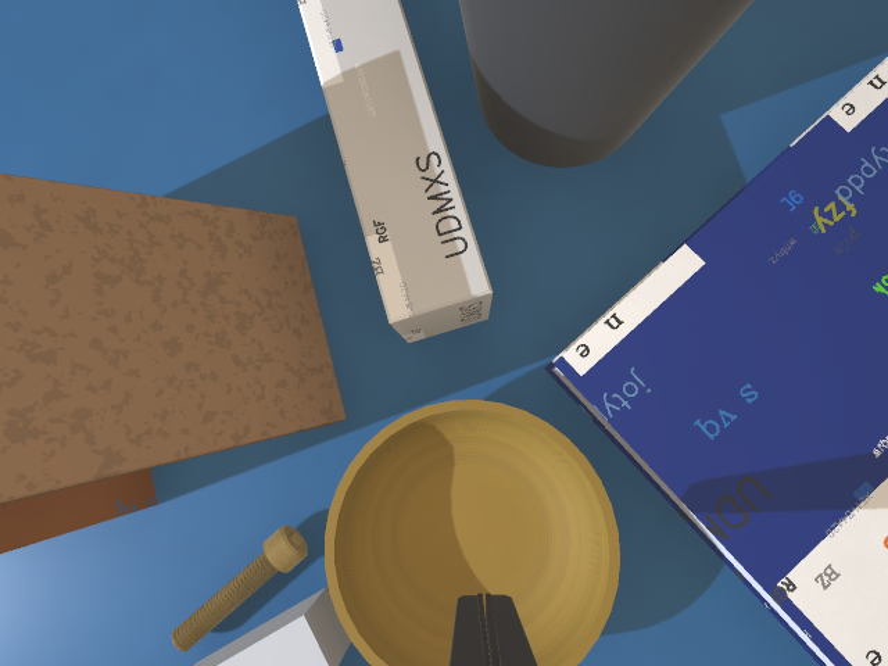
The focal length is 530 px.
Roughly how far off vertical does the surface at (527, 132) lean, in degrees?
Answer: 7
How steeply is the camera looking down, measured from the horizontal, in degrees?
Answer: 82
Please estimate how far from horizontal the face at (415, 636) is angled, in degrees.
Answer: 46
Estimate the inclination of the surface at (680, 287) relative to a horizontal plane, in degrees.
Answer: 0
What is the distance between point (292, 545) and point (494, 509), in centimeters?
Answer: 6
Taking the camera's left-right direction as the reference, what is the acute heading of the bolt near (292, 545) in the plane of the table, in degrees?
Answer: 41
